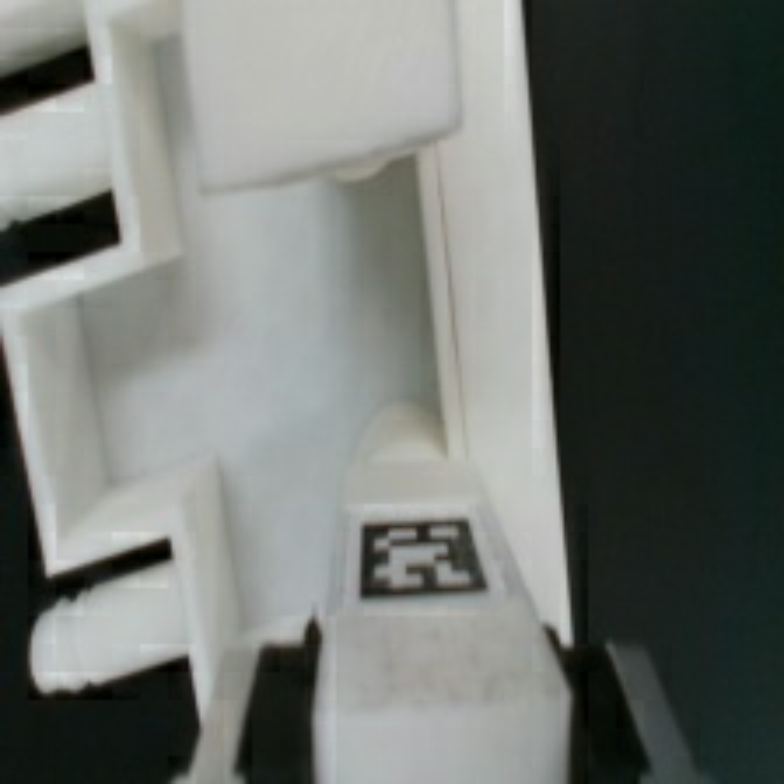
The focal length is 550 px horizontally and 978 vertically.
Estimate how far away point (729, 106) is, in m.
0.149
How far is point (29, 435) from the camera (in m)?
0.131
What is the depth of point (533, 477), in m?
0.131
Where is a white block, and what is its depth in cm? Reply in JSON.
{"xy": [281, 92], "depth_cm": 6.3}
